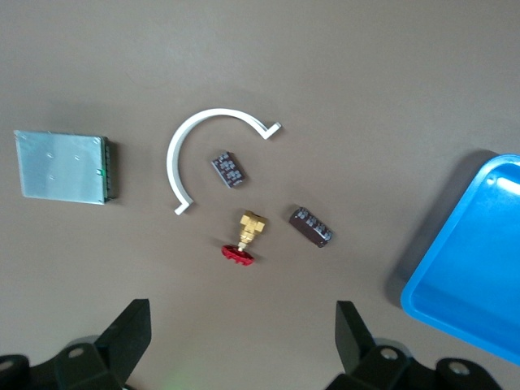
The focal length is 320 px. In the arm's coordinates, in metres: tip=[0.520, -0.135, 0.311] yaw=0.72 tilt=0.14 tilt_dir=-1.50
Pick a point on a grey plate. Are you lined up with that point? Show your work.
Grey plate: pixel (61, 166)
Spot straight below the gripper: (274, 197)
Offset right in the picture ≈ -0.307 m
Offset up in the picture ≈ 0.055 m
Picture right, in the arm's axes = (cos(yaw), sin(yaw)) = (cos(0.72), sin(0.72)) = (0.752, 0.659)
Picture up, in the arm's axes = (-sin(yaw), cos(yaw)) = (-0.659, 0.752)
Move = offset right × picture right + offset up × picture up = -0.307 × (0.752, 0.659) + 0.055 × (-0.659, 0.752) = (-0.267, -0.161) m
Goal = tip + move = (0.520, -0.135) + (-0.267, -0.161) = (0.253, -0.296) m
Distance to move = √((-0.267)² + (-0.161)²) = 0.312 m
Lined up (within 0.02 m)? 0.312 ≥ 0.02, so no
